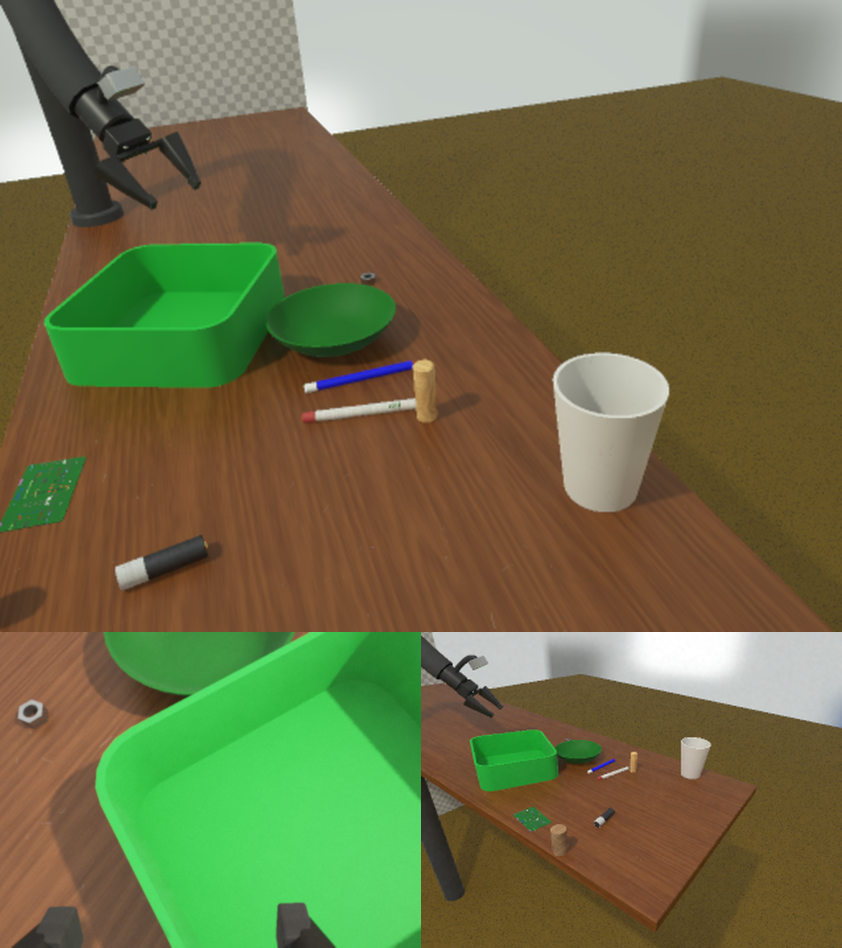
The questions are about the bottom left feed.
* **sensor-to-pixel (180, 753) distance:** 0.285 meters
* **closest to lens, the nut located at (30, 710) or the bin located at (324, 798):** The bin
* **3D dist pixel (375, 904) to the nut located at (30, 710):** 0.303 meters
* **depth at pixel (375, 904):** 0.256 meters
* **Distance (the bin located at (324, 798), pixel (359, 684)):** 0.104 meters
* **pixel (247, 700) depth from viewpoint:** 0.274 meters
* **spatial distance pixel (355, 715) to pixel (180, 753):** 0.139 meters
* **proximity winner pixel (154, 892) vs pixel (355, 715):** Pixel (154, 892)
